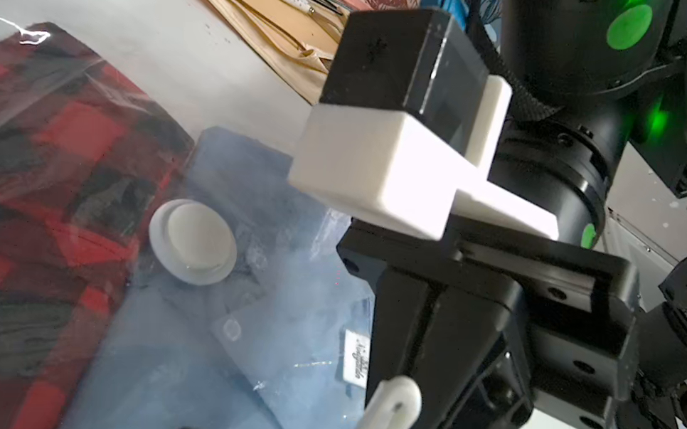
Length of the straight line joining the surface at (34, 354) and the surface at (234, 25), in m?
0.381 m.
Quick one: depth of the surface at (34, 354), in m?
0.213 m.
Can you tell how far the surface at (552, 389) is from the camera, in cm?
16.4 cm.
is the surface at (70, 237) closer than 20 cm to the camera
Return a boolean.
False
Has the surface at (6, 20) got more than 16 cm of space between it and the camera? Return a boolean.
True
